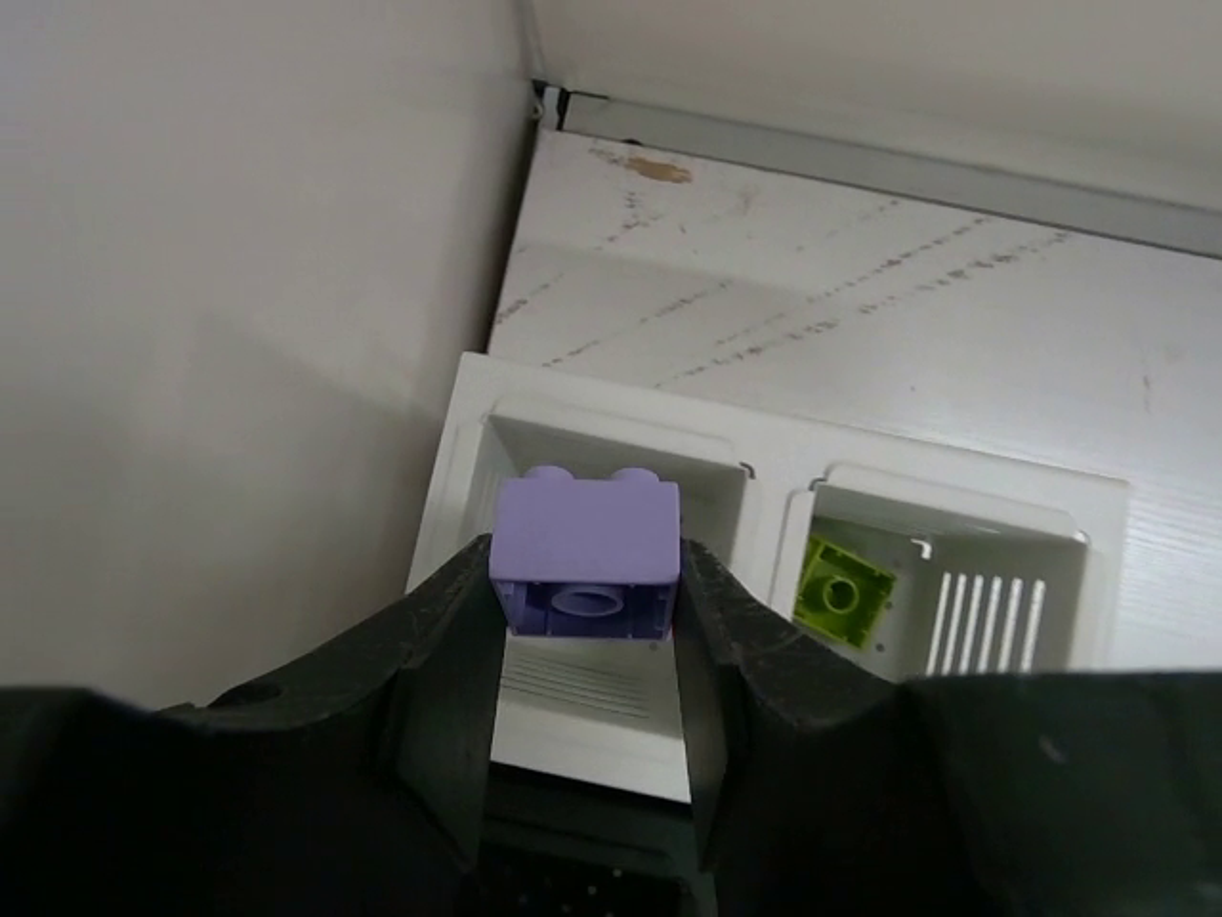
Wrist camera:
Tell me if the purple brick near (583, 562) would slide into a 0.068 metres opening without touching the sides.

Yes

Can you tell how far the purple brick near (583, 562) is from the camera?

12.2 centimetres

